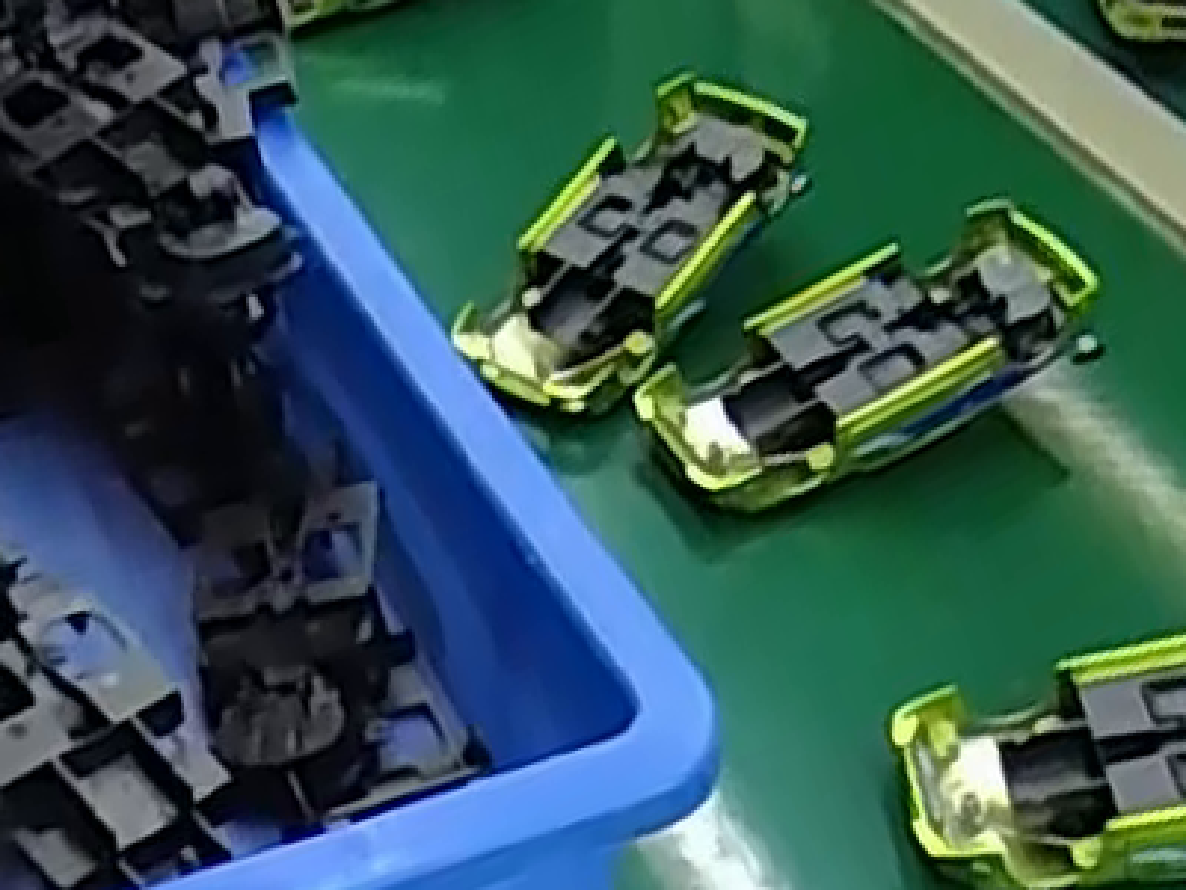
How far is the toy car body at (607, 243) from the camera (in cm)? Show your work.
Opposite edges: (760, 96), (507, 396)
Actual size: about 12.0 cm
Apparent size = sqrt((760 - 507)^2 + (396 - 96)^2) = 392 px
Focal length: about 1990 px
Depth = focal length * actual size / apparent size = 1990 * 12.0 / 392 = 60.9 cm
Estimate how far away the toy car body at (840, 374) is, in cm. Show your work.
Opposite edges: (667, 469), (1081, 253)
Actual size: about 13.4 cm
Apparent size = sqrt((1081 - 667)^2 + (469 - 253)^2) = 467 px
Depth = focal length * actual size / apparent size = 1990 * 13.4 / 467 = 57.1 cm
